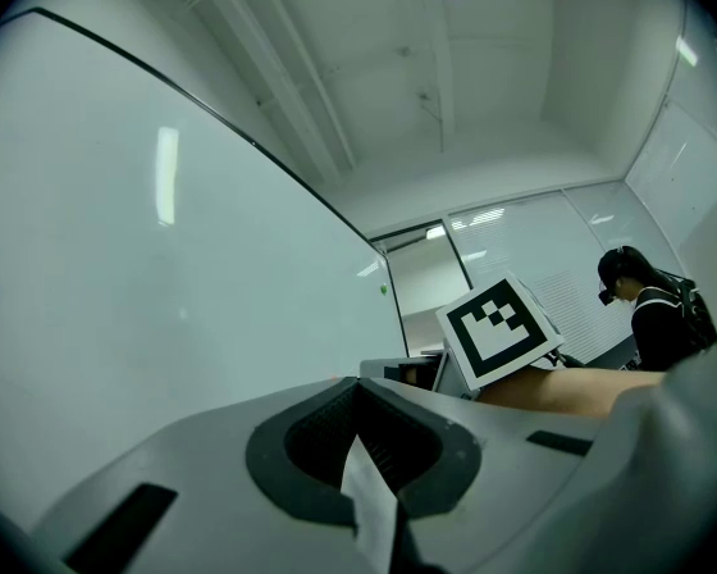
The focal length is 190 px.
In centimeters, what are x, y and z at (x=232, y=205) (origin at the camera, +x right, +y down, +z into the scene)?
(-16.7, -10.8, 21.8)

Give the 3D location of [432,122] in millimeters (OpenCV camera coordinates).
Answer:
(856, -1888, 1741)

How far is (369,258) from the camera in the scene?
1.921 ft

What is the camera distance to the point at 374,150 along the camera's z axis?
2.02m

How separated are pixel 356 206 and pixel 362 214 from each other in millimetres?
134

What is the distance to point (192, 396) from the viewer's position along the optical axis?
0.12 metres

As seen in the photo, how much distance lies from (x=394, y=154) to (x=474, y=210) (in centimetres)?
116.6

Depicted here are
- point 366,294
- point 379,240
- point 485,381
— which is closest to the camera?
point 485,381

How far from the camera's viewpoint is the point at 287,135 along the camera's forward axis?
1.56m

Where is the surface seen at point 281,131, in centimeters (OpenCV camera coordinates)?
(-75.8, -154.1, 151.5)

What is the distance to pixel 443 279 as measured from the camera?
2.86m

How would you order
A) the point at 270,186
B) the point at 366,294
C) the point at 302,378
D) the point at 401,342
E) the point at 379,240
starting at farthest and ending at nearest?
1. the point at 379,240
2. the point at 401,342
3. the point at 366,294
4. the point at 270,186
5. the point at 302,378

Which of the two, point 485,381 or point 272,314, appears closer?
point 485,381

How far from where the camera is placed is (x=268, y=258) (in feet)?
0.82

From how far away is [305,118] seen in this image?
4.506 feet

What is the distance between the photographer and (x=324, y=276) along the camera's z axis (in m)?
0.35

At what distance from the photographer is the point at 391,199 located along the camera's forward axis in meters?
1.74

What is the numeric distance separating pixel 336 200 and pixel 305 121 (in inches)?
33.07

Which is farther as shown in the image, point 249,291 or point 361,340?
point 361,340

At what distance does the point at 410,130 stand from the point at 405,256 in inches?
75.35

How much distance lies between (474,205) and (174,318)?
6.059 ft

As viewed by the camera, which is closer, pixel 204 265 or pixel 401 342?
pixel 204 265

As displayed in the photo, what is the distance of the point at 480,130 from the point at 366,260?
2582 millimetres
